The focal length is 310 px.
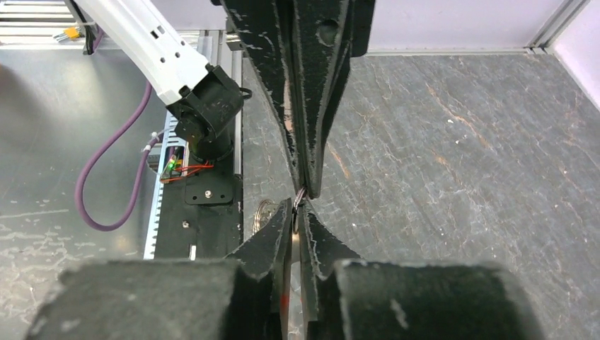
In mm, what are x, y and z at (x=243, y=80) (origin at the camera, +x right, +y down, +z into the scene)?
(-106, -173, 584)

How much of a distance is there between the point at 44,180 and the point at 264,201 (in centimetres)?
32.6

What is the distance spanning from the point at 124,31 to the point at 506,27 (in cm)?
79.9

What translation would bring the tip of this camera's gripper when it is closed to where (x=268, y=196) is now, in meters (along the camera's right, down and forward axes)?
(-0.044, 0.022, 0.314)

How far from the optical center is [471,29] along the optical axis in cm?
70.9

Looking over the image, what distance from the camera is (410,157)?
517 mm

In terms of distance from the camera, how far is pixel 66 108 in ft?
1.711

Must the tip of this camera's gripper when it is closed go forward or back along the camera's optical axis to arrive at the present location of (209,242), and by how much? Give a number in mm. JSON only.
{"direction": "forward", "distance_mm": 269}

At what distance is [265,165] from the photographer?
1.613 feet

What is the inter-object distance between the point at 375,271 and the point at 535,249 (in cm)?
54.5

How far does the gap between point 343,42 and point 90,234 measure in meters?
0.430

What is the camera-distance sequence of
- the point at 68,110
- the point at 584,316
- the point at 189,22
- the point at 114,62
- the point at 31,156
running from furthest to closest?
the point at 189,22, the point at 114,62, the point at 68,110, the point at 31,156, the point at 584,316

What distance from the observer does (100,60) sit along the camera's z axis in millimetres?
585

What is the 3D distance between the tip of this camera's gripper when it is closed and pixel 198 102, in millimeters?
261

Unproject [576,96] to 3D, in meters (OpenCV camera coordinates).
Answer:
(0.570, -0.152, 0.622)

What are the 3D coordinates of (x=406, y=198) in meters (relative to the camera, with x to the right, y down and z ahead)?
(0.168, 0.043, 0.476)

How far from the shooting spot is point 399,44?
73.3 centimetres

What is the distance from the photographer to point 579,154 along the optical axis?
0.544 m

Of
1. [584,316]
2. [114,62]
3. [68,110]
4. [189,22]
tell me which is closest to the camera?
[584,316]

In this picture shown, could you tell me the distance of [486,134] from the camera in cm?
55.3

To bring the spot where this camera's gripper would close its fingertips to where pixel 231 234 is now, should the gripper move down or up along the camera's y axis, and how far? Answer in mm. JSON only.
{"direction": "down", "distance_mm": 72}

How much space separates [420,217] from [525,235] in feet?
0.523

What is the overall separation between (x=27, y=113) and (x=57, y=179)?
0.515ft

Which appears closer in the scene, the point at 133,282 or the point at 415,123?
the point at 133,282

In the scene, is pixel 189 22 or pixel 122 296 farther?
pixel 189 22

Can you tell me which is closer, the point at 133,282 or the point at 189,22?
the point at 133,282

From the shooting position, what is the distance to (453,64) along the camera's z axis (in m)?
0.647
